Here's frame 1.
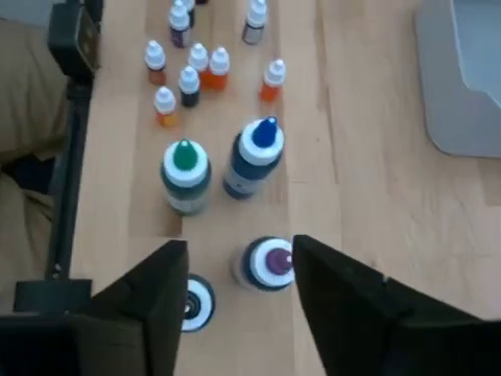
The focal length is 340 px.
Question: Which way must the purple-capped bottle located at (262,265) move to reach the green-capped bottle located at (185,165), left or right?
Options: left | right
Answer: left

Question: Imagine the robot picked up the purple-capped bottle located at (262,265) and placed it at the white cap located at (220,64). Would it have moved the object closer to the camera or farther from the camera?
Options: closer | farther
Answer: farther

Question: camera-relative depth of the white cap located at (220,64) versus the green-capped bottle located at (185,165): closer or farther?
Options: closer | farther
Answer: farther

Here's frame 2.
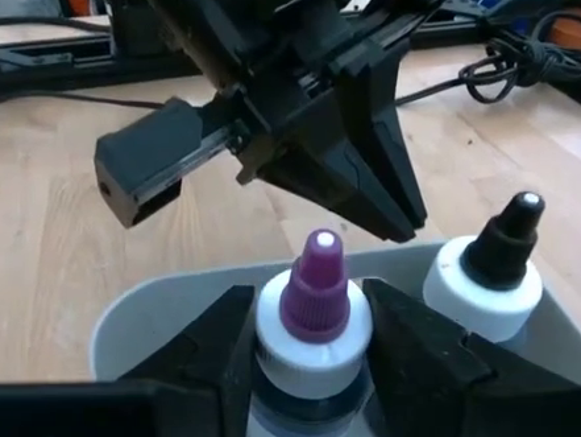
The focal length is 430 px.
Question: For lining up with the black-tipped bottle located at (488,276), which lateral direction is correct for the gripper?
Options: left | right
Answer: right

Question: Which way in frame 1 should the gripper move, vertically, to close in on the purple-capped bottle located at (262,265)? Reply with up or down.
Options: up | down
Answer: down

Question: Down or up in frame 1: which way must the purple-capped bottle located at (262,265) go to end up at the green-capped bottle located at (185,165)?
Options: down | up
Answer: up

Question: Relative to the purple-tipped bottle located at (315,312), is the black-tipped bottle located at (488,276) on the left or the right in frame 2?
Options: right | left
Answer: right

